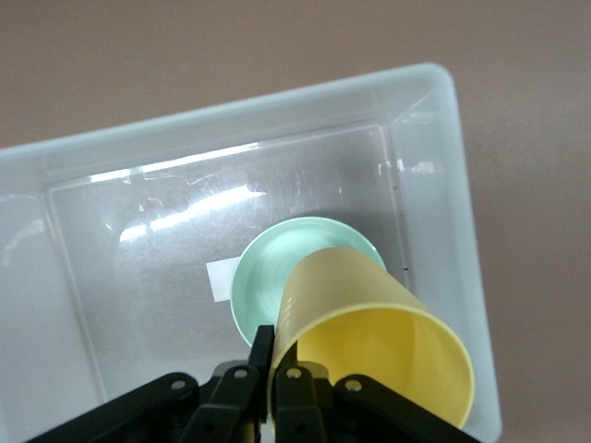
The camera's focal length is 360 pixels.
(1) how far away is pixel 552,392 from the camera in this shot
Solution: approximately 33.2 centimetres
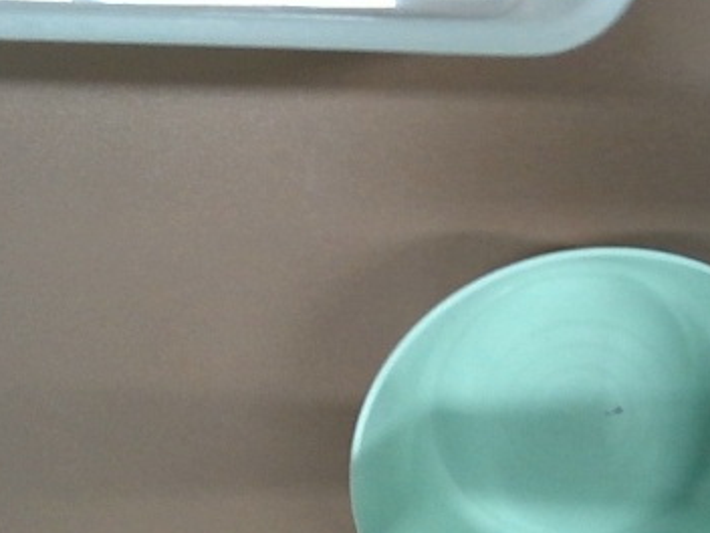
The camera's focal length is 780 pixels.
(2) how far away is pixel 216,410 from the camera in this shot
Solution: approximately 23.7 centimetres
